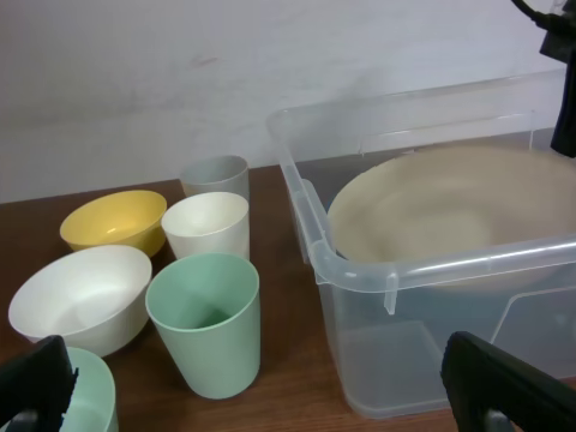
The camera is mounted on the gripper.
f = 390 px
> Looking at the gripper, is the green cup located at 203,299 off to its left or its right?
Left for the green cup located at 203,299.
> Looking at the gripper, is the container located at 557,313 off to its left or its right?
Right for the container located at 557,313.
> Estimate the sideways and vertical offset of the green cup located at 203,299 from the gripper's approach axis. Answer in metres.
Move the gripper 0.044 metres left and 0.114 metres down.
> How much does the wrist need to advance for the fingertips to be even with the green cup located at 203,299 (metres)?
0.168 metres from the fingertips.
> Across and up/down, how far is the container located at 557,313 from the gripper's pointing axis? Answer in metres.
The alignment correction needed for the container located at 557,313 in the gripper's frame is 0.154 metres right and 0.061 metres down.
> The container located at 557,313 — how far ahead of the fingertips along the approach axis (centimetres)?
Still 8.8 centimetres.
